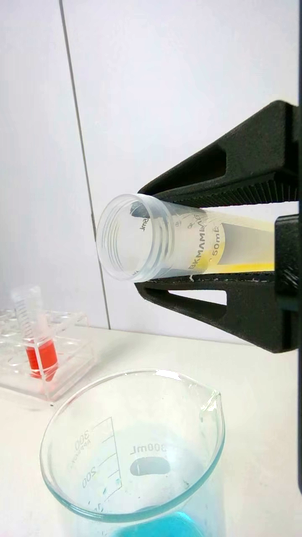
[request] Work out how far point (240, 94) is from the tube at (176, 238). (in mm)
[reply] 292 mm
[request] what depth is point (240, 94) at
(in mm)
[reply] 308 mm
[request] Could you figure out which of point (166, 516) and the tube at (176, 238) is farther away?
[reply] Point (166, 516)
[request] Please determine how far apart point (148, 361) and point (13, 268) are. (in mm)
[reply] 341 mm
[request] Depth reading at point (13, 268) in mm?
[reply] 534 mm
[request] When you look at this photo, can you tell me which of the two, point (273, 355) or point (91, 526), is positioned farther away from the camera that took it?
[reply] Point (273, 355)
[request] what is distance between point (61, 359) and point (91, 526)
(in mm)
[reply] 171 mm
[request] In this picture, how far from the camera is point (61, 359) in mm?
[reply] 319 mm
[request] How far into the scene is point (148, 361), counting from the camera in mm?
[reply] 363 mm
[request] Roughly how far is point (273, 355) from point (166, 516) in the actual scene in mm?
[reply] 227 mm
